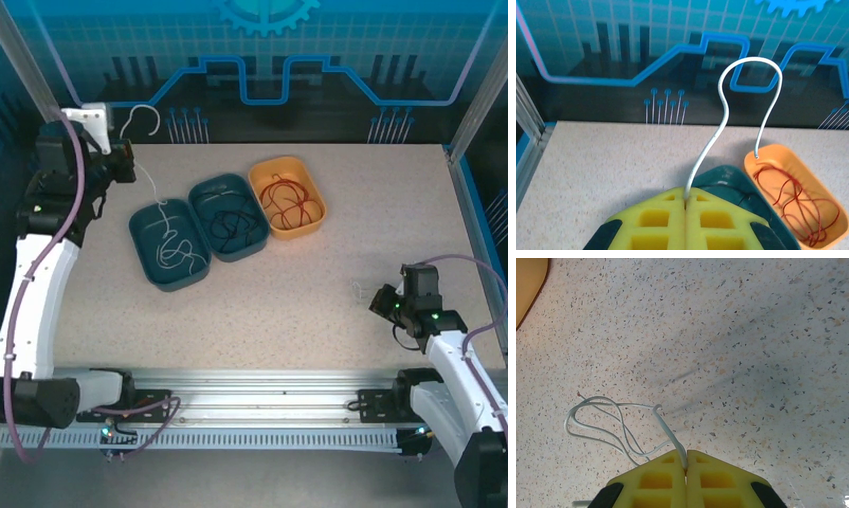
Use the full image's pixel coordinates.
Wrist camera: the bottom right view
Operator: Depth difference? the spot at pixel x=603, y=362 vs. the spot at pixel x=728, y=447. (Unit: meters)
Robot: about 0.053 m
Operator: I want to know how far the table at x=750, y=336 is from the camera. (Unit: meters)
Robot: about 0.136 m
Operator: which of the spot at pixel x=552, y=355 and the spot at pixel x=674, y=335 does the camera see from farther away
Robot: the spot at pixel x=552, y=355
Operator: am i right that the spot at pixel x=823, y=368 is further from camera than the spot at pixel x=694, y=271
Robot: no
Operator: How far is the spot at pixel x=602, y=319 from where the picture was taken? (Unit: meters)
Robot: about 0.195 m
Operator: How far from the spot at pixel x=603, y=362 is the table at x=750, y=336? (Unit: meters)
Robot: about 0.133 m
